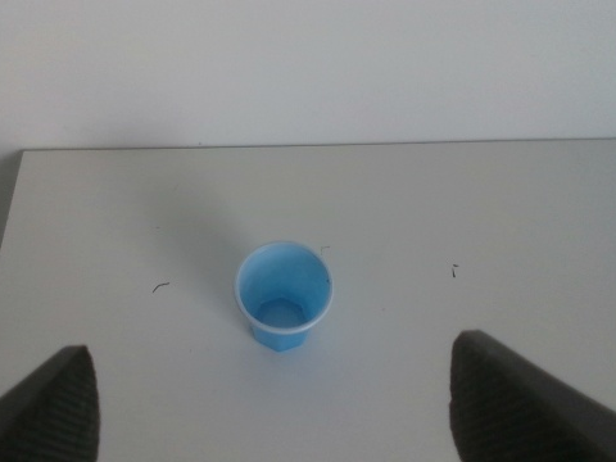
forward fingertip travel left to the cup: 33 centimeters
